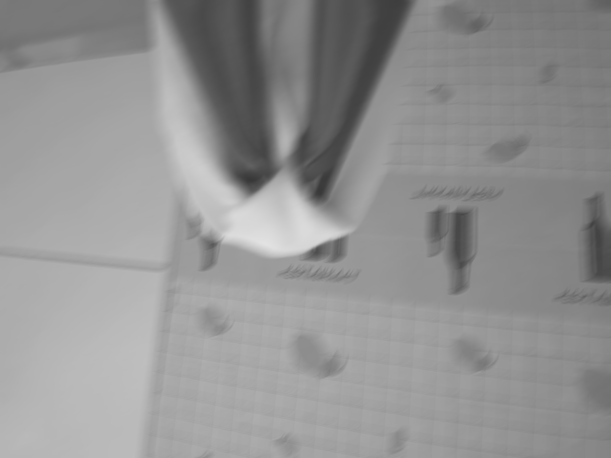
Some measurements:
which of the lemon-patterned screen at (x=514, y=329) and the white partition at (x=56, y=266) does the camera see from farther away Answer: The white partition
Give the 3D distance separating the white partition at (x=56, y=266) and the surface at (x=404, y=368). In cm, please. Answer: 131.1 cm
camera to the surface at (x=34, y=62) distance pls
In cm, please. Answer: 141.2 cm
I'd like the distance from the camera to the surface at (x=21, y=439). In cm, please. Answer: 109.7 cm
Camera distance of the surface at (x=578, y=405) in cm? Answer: 60.8 cm
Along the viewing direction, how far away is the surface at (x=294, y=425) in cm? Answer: 72.3 cm
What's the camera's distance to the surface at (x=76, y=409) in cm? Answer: 107.5 cm
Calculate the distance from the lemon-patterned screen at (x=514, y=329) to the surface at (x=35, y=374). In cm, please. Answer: 159.7 cm
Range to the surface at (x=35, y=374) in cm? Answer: 113.2 cm
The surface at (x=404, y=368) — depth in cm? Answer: 68.9 cm
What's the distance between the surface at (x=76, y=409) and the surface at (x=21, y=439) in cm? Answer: 29.7 cm
